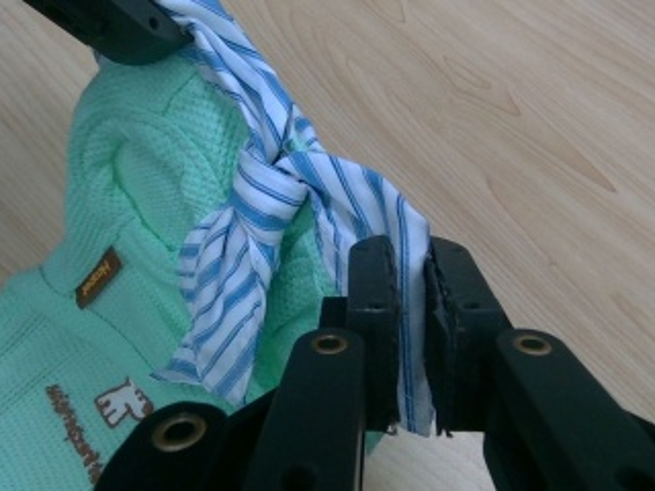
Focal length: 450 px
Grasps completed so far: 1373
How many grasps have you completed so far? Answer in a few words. 1373 grasps
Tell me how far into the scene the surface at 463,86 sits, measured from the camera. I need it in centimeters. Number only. 26.7
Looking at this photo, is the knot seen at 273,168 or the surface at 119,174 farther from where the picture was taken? surface at 119,174
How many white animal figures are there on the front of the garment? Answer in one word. One
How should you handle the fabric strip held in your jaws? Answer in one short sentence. Pull it gently and steadily so the fabric doesn't tear or slip out.
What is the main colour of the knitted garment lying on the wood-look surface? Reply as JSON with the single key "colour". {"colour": "mint green"}
